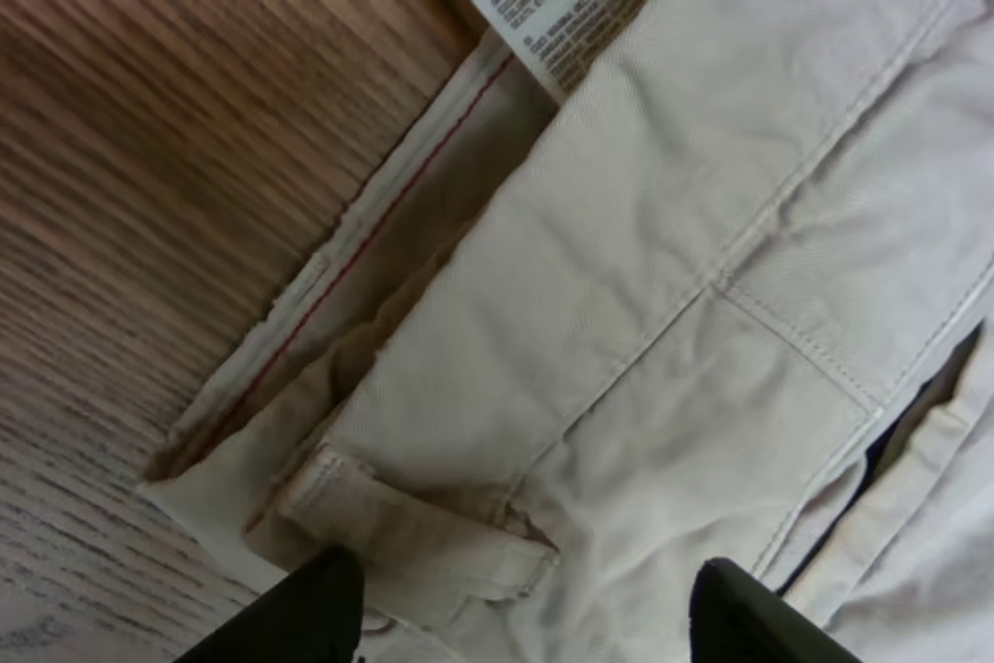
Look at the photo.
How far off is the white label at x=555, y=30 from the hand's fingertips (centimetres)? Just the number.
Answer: 8.8
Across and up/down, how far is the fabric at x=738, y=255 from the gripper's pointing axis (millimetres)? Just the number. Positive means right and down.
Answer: (+34, -41)
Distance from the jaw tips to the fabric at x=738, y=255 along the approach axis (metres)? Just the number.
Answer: 0.031
